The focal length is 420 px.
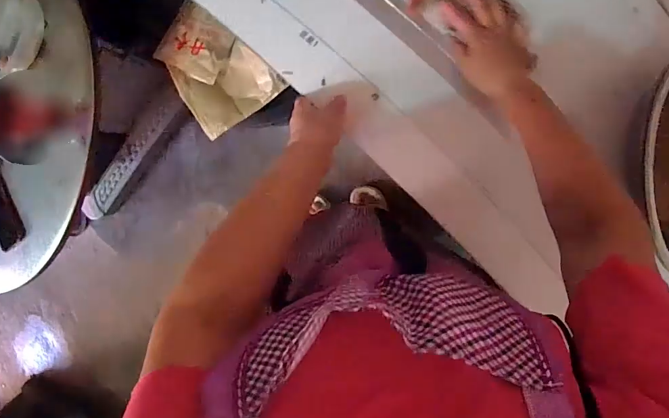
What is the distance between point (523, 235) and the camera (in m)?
0.499

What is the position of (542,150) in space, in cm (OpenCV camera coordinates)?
(21.4, -5.9, 38.7)

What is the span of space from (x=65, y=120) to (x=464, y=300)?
0.709 meters

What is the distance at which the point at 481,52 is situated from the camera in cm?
44.8

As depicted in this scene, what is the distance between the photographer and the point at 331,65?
1.648ft

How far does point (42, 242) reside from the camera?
26.04 inches

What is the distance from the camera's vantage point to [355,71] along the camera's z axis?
0.502 meters

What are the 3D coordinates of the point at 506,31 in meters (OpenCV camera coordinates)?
(0.208, -0.214, 0.438)

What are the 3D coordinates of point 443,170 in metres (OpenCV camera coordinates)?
(0.136, -0.047, 0.508)

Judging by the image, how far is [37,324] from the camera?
49.21 inches

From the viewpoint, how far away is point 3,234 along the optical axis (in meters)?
0.640

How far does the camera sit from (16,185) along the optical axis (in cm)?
62.8

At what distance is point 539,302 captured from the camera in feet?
1.621
